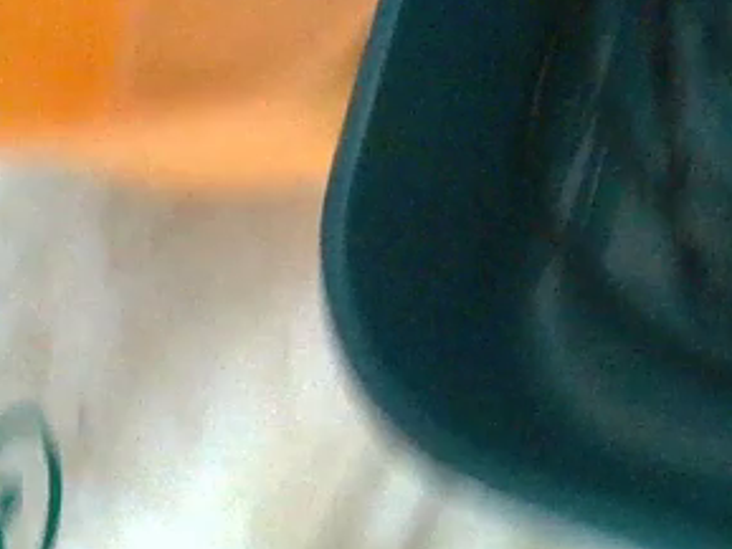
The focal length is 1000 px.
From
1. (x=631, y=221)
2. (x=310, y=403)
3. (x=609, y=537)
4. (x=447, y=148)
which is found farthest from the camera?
(x=310, y=403)

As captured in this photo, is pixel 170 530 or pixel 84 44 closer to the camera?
pixel 170 530

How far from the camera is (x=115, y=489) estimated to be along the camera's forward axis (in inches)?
11.02

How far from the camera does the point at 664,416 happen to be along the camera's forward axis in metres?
0.202

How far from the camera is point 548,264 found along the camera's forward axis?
0.218 metres

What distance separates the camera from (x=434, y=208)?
193 millimetres

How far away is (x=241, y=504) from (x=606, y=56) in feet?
0.465

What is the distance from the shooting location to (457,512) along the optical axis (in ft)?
0.736

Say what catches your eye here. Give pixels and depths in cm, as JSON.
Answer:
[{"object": "teal tray", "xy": [429, 228], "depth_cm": 19.2}]

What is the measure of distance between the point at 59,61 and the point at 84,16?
0.019 metres

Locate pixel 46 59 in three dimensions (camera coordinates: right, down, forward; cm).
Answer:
(-9.3, -6.2, 29.6)

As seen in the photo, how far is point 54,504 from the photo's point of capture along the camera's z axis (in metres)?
0.291

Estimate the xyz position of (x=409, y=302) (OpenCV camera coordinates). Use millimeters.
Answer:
(8, 5, 183)

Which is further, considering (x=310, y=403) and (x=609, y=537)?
(x=310, y=403)

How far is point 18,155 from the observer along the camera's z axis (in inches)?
9.35

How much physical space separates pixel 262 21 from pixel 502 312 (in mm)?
127

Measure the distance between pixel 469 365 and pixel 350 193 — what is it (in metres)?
0.046

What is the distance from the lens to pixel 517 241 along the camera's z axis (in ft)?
0.708
